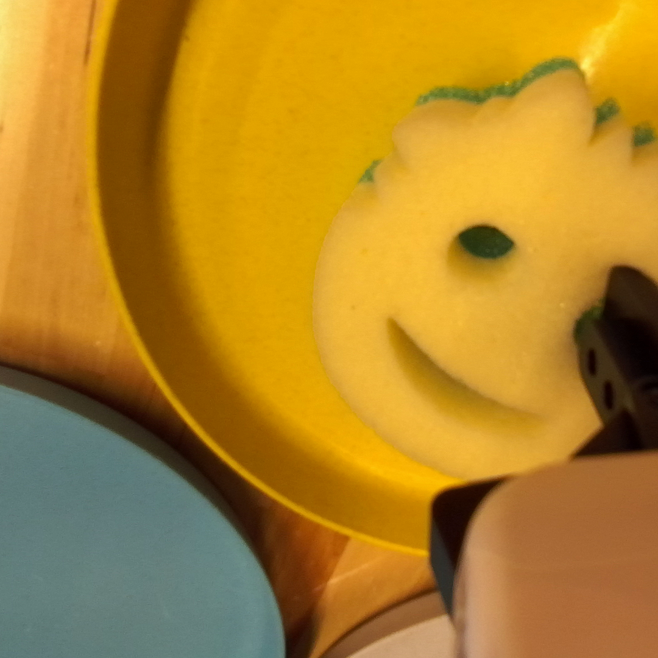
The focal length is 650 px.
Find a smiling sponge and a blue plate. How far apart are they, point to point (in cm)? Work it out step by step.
Smiling sponge: at (526, 195), depth ≈ 13.9 cm
Blue plate: at (22, 535), depth ≈ 24.8 cm
Offset across the image ≈ 20.2 cm
Depth offset = 24.8 - 13.9 = 10.9 cm
Distance = √(offset across the image² + depth offset²) = √(20.2² + 10.9²) = 23.0 cm
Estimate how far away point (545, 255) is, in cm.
14.4
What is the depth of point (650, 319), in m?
0.13
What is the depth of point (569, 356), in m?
0.15
